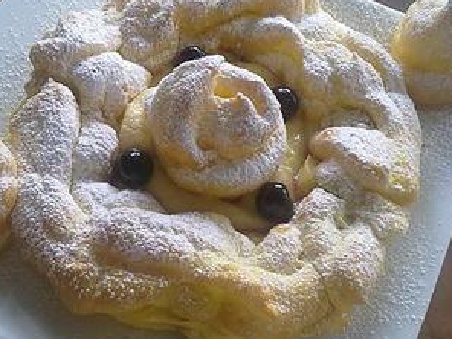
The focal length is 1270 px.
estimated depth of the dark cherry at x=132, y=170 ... 59.2 cm.
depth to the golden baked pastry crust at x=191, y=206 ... 59.1 cm.
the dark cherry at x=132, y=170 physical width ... 1.7 cm.
